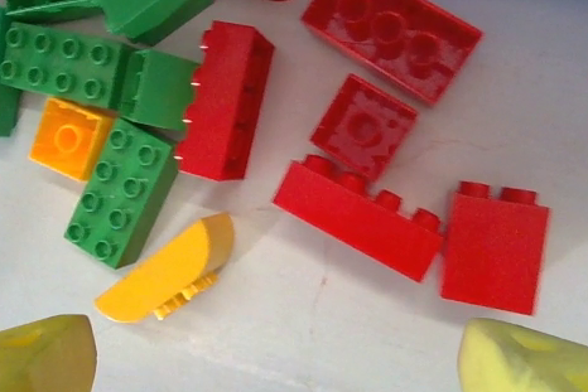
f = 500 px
<question>If this photo were printed and then turned round through a full circle, which side would the green lego seen at [126, 189] be on, left or right?</question>
<answer>left</answer>
<question>To push the green lego seen at [126, 189] toward the gripper, which side of it should your hand go on, left or right, as seen from the camera?</question>
<answer>left</answer>
